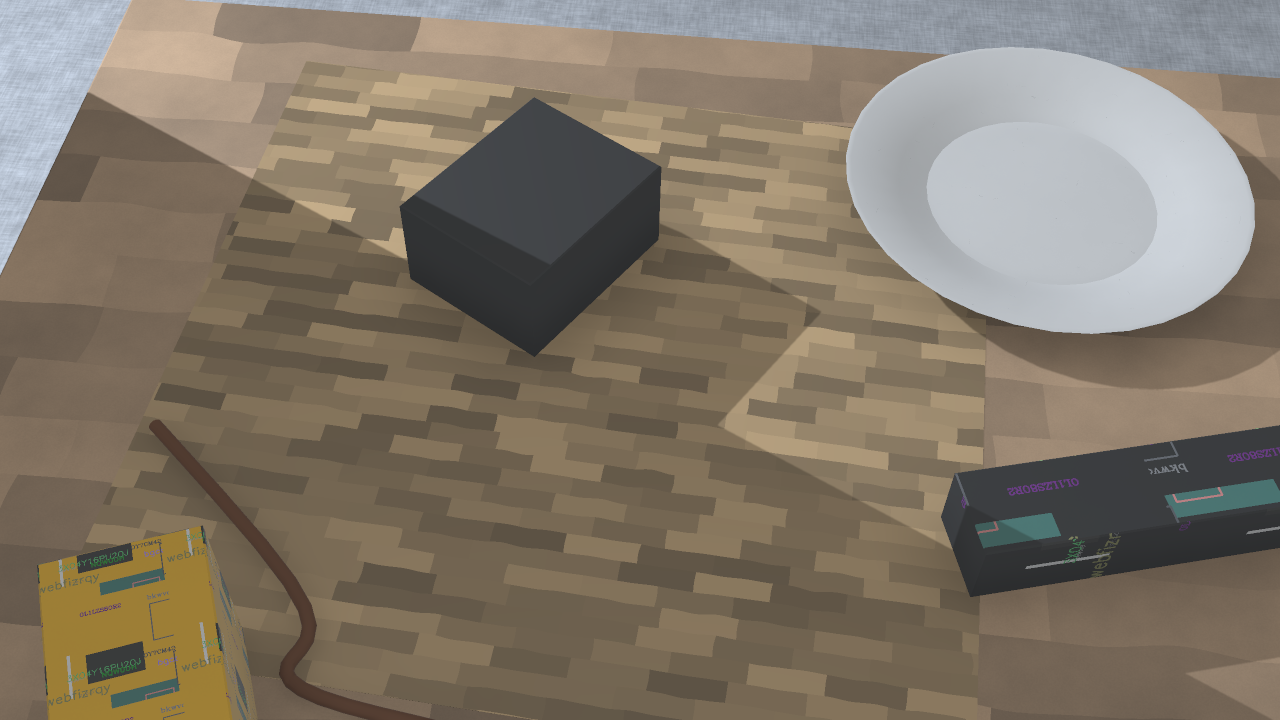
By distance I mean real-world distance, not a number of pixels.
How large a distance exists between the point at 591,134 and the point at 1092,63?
0.329m

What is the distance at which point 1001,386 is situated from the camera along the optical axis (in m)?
0.798

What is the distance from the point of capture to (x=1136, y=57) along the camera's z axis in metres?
2.387

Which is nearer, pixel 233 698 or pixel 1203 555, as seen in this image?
pixel 233 698

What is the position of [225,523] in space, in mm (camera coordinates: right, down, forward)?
(-202, 80, 736)

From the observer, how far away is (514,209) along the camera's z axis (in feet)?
2.597

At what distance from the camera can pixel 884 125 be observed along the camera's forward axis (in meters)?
0.899

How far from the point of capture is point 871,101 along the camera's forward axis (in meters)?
0.905

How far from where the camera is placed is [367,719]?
2.199 ft

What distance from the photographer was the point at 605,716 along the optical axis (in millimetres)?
676

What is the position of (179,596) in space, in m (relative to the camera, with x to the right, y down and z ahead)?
(-0.186, 0.095, 0.608)

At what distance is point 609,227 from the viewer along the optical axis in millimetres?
800

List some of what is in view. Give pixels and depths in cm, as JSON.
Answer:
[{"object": "box", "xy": [532, 224], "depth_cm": 78.5}]

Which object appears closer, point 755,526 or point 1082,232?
point 755,526

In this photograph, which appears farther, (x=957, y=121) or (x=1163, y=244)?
(x=957, y=121)

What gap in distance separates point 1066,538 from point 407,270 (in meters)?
0.382

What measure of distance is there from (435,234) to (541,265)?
0.206ft

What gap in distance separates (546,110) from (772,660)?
33.3 centimetres
